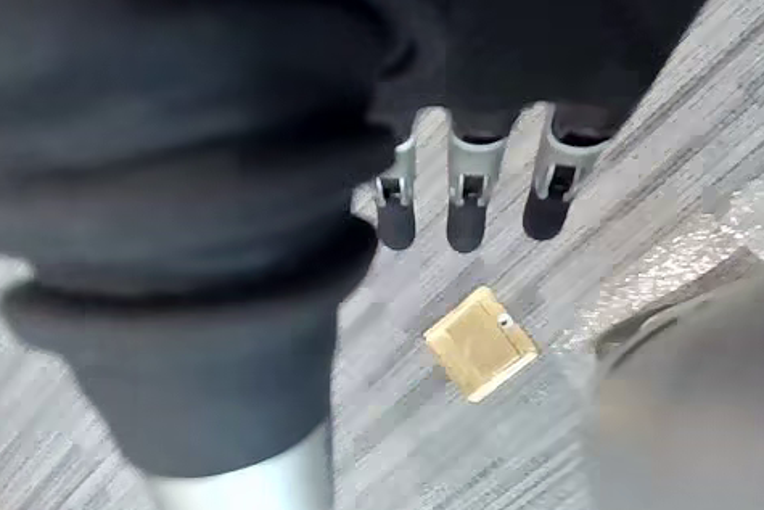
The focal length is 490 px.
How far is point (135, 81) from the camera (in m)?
0.04
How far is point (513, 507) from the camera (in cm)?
61.9
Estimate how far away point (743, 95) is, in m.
0.54
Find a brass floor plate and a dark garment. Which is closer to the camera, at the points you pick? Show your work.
Brass floor plate: at (480, 345), depth ≈ 62.4 cm
Dark garment: at (164, 66), depth ≈ 3.7 cm
Comparison: 3.7 < 62.4
Closer to the camera: dark garment
